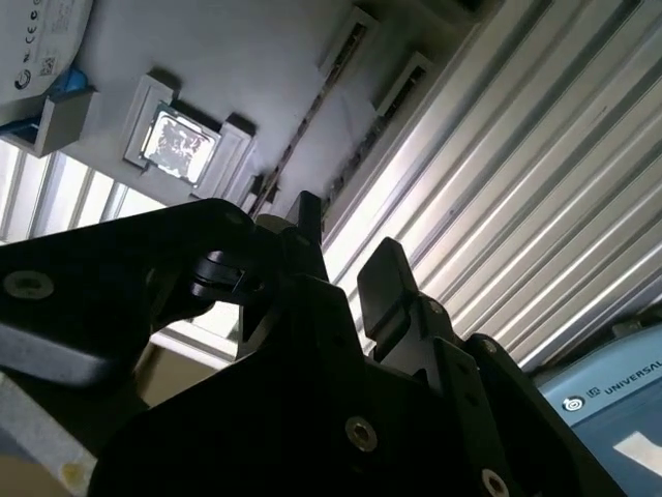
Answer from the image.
Operator: Quick one: depth of the point at [490, 377]?
Robot: 10.3 centimetres
Operator: closer to camera: the point at [651, 332] or the point at [430, 88]?
Robot: The point at [430, 88]
Operator: Now find how far the point at [485, 401] is from the point at [88, 383].
Robot: 7.3 centimetres
Operator: The point at [267, 147] closer than the point at [88, 383]? Return a boolean.
Robot: False
